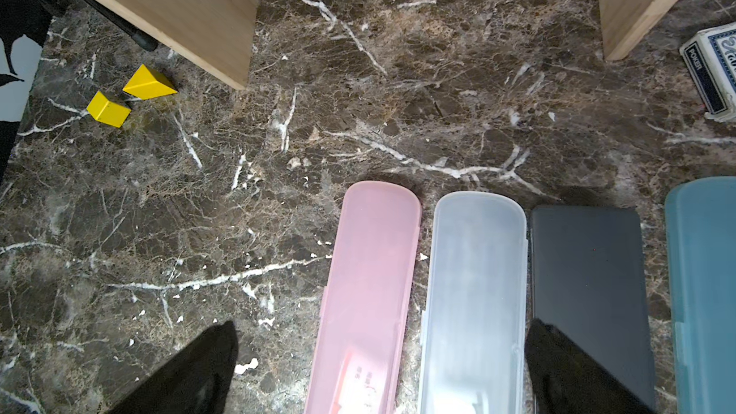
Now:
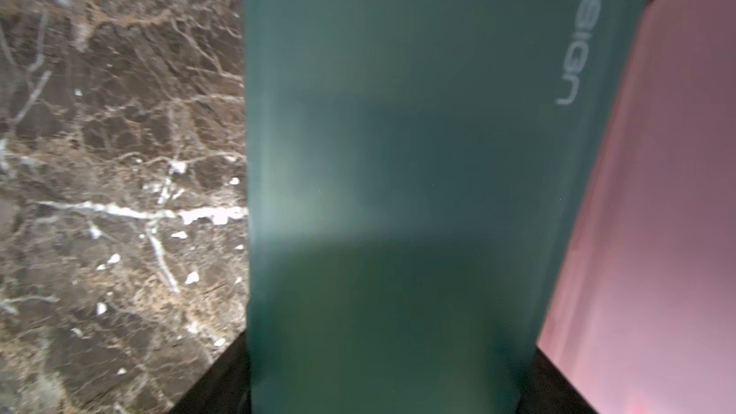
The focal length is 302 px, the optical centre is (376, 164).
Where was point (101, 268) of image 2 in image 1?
[134, 318]
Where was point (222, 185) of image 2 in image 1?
[199, 269]
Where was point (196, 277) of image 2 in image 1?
[182, 318]
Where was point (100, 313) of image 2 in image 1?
[130, 345]
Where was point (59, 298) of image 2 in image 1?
[109, 338]
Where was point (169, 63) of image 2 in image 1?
[180, 212]
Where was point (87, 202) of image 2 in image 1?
[133, 282]
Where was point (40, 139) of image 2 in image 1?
[114, 251]
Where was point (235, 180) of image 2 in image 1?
[205, 266]
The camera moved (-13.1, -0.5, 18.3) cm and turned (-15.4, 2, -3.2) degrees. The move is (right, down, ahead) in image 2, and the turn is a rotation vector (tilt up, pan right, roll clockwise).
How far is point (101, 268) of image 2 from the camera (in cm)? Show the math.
Match in image 1: (134, 318)
Lens distortion: small, but non-square pixels can throw off triangulation
Depth by eye ≈ 17.8 cm
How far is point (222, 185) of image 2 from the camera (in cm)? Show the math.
Match in image 1: (199, 269)
Lens distortion: small, but non-square pixels can throw off triangulation
Depth by eye ≈ 15.7 cm
